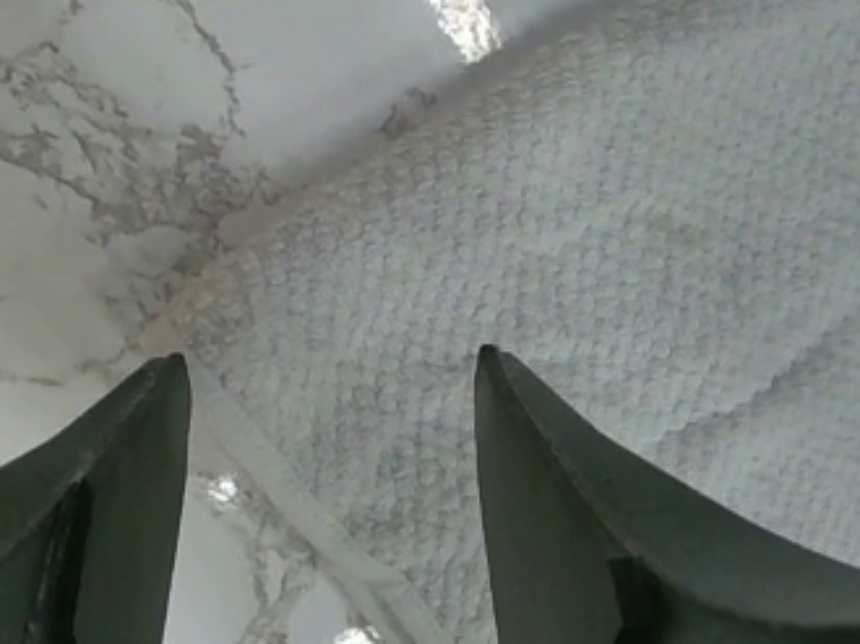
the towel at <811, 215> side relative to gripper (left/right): Right
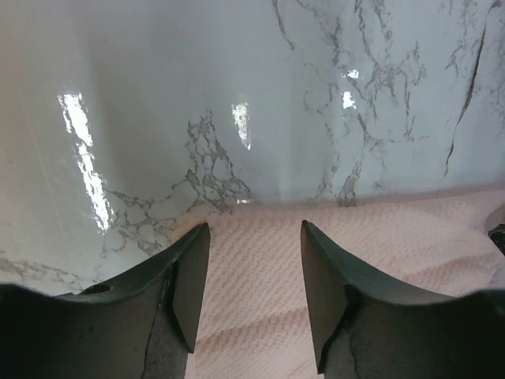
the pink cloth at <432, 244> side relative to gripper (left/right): Right
